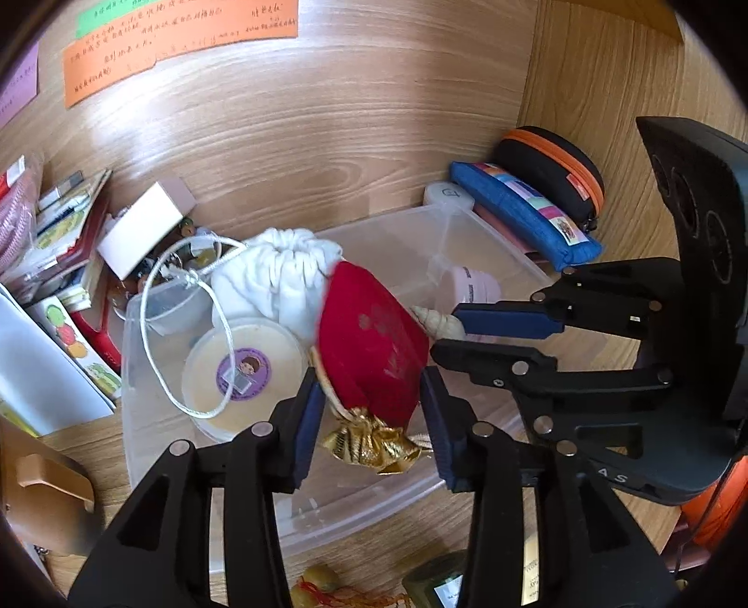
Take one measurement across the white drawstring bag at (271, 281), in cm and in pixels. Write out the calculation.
Actual size ~ 4.7 cm
Edge pixels: (260, 315), (289, 229)
Size in the image = sqrt((289 - 260)**2 + (315 - 229)**2) = 91 px
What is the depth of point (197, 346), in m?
0.128
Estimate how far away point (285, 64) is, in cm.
17.2
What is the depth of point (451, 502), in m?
0.141
